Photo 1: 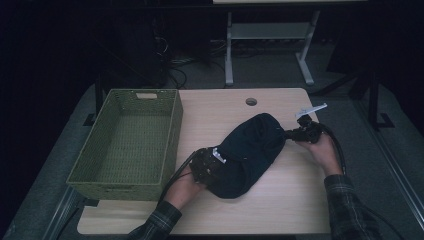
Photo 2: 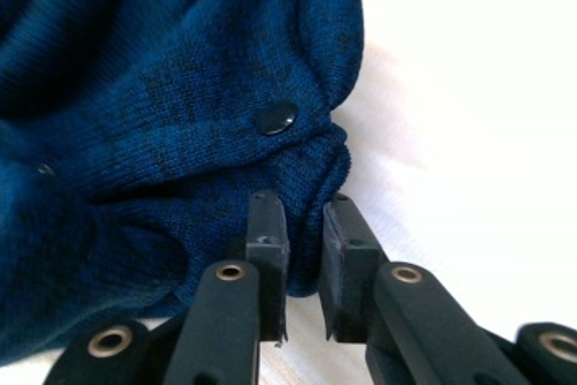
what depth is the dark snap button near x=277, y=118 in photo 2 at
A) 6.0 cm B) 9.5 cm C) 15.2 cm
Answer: B) 9.5 cm
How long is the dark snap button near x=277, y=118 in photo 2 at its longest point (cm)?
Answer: 1.2 cm.
